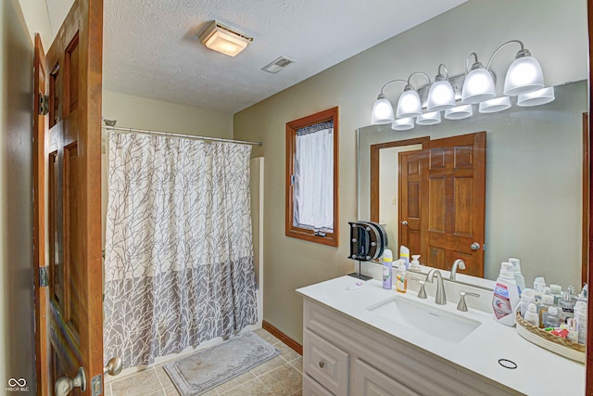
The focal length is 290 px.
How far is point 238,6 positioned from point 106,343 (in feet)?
8.34

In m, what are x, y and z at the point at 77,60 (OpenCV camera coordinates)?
(-0.65, -0.40, 0.84)

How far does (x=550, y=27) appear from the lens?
1.22 metres

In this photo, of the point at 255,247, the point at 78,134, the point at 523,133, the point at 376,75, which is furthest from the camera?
the point at 255,247

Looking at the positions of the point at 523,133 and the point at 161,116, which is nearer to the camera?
the point at 523,133

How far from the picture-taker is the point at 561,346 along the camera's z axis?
1.03 meters

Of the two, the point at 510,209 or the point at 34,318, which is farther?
the point at 510,209

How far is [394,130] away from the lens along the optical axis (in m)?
1.80

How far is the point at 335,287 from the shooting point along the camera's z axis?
1.75 m

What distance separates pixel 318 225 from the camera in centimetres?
251

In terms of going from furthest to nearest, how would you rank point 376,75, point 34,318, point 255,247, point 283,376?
point 255,247, point 283,376, point 376,75, point 34,318

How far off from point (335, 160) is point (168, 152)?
1464 millimetres

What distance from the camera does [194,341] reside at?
2615 millimetres

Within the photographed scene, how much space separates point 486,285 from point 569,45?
1090 millimetres

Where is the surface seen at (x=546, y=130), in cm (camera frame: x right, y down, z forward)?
(107, -29, 123)

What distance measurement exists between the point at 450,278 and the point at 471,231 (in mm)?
276

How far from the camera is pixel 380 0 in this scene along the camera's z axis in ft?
4.80

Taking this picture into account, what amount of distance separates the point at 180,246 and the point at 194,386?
109 cm

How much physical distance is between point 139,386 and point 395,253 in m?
2.14

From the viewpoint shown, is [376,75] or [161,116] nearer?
[376,75]

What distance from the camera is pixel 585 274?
112 centimetres

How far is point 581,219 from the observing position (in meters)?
1.13

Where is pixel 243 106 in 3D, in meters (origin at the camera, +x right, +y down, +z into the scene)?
(-0.61, -1.05, 3.27)
